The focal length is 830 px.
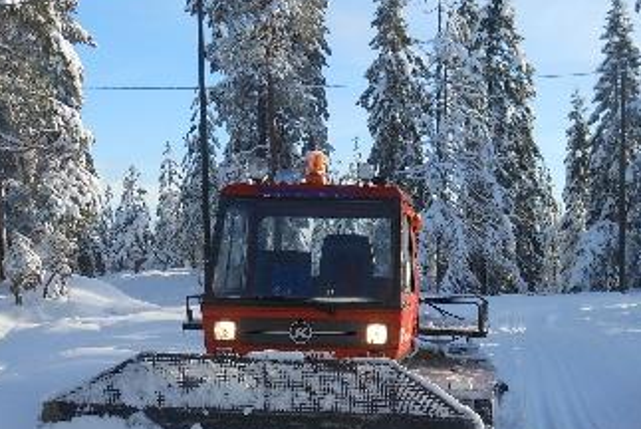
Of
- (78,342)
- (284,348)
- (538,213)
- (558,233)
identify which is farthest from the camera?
(558,233)

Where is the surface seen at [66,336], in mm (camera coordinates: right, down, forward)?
(-4381, 2143, 14759)

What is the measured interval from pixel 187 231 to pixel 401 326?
108 ft

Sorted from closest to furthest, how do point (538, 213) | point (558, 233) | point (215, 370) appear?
point (215, 370) → point (538, 213) → point (558, 233)

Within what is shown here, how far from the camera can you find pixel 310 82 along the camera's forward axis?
33.6 meters

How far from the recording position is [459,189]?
32.4 meters

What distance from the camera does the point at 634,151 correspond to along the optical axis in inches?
1469

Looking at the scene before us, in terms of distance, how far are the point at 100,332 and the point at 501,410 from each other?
882 centimetres

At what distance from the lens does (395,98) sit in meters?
36.4

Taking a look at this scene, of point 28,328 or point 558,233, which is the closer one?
point 28,328

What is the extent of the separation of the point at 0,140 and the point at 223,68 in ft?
33.1

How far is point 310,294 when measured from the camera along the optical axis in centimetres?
720

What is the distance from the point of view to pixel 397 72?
36.4 m

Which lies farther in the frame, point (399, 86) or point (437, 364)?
point (399, 86)

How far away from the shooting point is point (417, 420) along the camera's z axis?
5267mm

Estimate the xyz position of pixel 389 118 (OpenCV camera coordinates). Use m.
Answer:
(3.08, -4.18, 36.28)

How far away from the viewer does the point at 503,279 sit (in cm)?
3628

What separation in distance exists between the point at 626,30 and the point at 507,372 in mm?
31733

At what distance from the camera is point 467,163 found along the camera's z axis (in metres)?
32.8

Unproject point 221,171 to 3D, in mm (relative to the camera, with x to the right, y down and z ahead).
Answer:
(-3623, -1547, 31374)

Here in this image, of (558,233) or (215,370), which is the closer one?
(215,370)

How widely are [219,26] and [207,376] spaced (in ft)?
85.0

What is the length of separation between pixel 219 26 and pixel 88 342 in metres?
18.5
